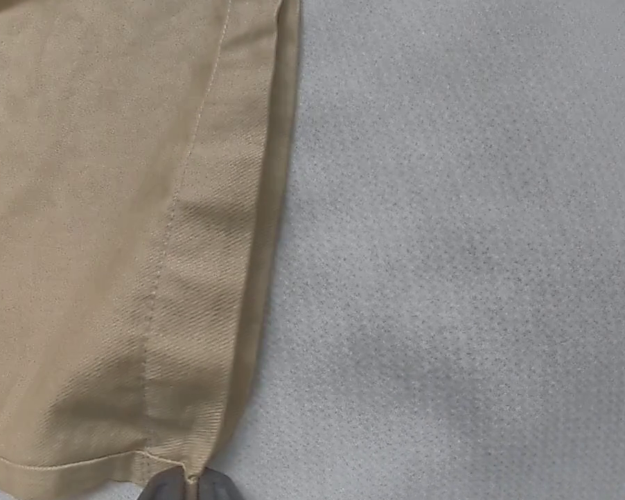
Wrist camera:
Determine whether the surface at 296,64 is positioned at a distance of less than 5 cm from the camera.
No
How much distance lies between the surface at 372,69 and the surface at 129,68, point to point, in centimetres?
roughly 7.9 cm
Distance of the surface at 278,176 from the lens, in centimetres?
The depth is 9.3 cm.
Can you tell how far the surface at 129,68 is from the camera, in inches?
Around 4.2 in.
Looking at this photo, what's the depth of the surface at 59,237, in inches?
It's roughly 3.8 in from the lens.
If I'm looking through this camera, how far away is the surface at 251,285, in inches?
3.4 in from the camera.
